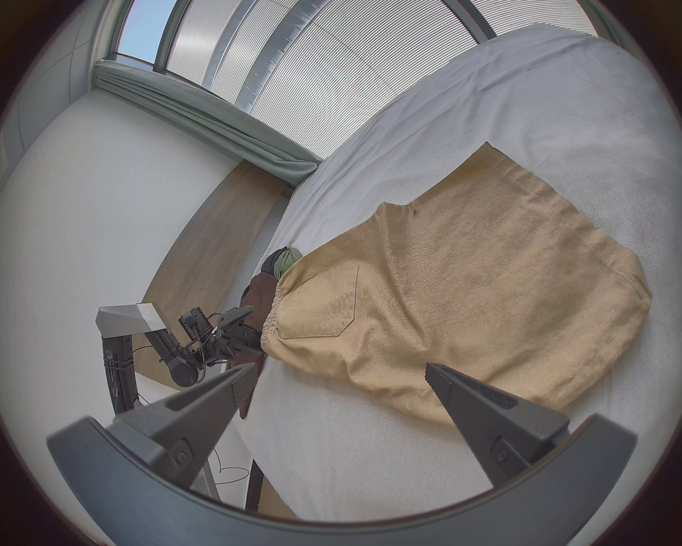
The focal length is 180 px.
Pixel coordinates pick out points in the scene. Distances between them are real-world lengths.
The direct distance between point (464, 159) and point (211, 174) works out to 1.433m.
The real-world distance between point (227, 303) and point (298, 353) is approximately 0.826m.
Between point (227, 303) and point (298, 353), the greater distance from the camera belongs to point (227, 303).
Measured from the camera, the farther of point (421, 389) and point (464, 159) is point (464, 159).
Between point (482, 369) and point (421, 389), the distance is 0.052m.
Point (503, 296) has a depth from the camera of 0.120m.
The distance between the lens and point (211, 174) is 1.011m.
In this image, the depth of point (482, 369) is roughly 0.111m.
